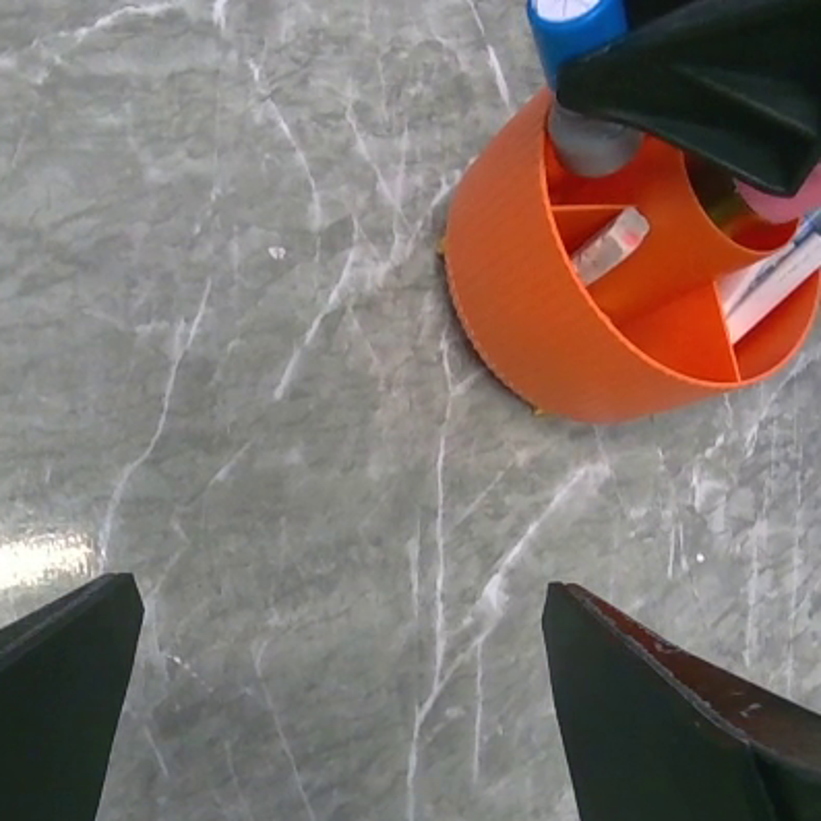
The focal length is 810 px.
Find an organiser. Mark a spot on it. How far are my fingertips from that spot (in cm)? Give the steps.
Where the fingertips would meet: pixel (339, 598), depth ≈ 14.9 cm
Organiser: pixel (629, 346), depth ≈ 29.0 cm
Ahead = object depth - fingertip depth = 29.0 - 14.9 = 14.1 cm
Right of the fingertips ≈ 9.9 cm
Down from the fingertips ≈ -7.3 cm
Total distance = sqrt(ahead^2 + right^2 + down^2) = sqrt(14.1^2 + 9.9^2 + (-7.3)^2) = 18.7 cm
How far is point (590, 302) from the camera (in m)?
0.286
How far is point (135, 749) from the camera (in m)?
0.304
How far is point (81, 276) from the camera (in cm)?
32.5
